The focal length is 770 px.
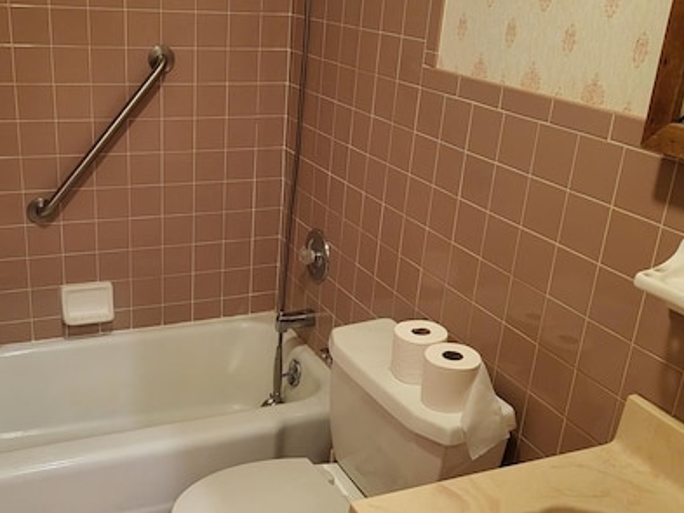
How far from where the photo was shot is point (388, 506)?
1.14 meters

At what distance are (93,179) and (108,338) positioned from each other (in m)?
0.54

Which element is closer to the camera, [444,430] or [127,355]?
[444,430]

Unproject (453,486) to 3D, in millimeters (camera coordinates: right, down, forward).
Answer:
(171, 355, 1197)

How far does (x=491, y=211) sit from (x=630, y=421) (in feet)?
1.68

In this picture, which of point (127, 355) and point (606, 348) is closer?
point (606, 348)

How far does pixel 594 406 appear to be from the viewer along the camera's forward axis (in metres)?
1.42

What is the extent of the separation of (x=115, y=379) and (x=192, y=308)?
1.16ft

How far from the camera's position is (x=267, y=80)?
2.48m

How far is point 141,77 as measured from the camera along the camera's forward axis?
2.31 m

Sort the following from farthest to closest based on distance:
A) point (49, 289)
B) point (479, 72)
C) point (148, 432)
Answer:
point (49, 289) > point (148, 432) > point (479, 72)

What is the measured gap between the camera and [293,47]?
2458 mm

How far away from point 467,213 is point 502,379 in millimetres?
364

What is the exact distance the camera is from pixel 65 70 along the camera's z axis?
7.24 ft

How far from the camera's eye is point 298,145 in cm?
248

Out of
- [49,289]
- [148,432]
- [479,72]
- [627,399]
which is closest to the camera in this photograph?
[627,399]

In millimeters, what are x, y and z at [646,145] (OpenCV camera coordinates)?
(471, -172, 1237)

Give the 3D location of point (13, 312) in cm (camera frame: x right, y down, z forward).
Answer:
(-104, 18, 238)

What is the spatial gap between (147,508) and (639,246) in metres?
1.46

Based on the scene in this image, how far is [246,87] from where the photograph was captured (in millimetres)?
2461

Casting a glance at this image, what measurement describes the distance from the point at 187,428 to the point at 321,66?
111 centimetres

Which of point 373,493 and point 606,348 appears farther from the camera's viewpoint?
point 373,493

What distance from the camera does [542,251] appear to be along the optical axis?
1499 millimetres
